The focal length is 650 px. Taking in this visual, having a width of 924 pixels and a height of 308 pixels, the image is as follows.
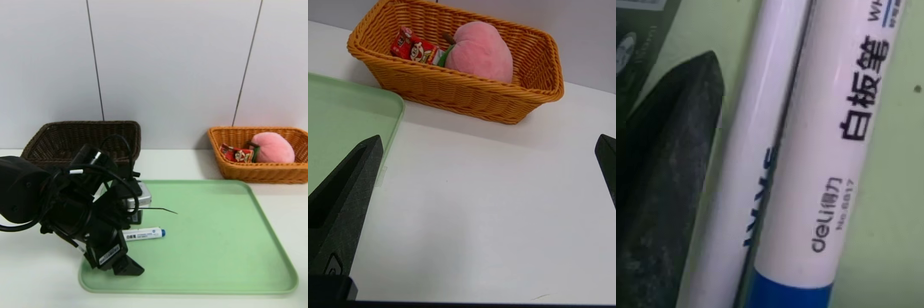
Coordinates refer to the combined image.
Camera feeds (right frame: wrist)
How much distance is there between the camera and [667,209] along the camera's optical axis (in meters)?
0.10

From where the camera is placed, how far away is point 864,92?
0.11 metres

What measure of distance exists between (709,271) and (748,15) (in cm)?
5.1

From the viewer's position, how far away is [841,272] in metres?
0.13

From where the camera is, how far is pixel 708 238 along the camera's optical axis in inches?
5.26

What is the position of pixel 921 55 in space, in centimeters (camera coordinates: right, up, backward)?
(2.9, 1.9, -12.2)

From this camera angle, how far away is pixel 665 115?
0.349 feet

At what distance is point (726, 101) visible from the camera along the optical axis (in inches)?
5.10

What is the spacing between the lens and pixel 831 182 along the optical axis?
11.6cm

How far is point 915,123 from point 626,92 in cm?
5.3

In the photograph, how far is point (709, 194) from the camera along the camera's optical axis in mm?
135

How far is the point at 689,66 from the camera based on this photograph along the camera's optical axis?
11.8cm

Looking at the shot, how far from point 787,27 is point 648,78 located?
29 millimetres

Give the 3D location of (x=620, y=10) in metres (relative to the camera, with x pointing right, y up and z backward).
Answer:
(-0.021, 0.021, -0.099)

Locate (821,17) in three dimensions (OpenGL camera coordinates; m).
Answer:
(0.009, 0.024, -0.112)
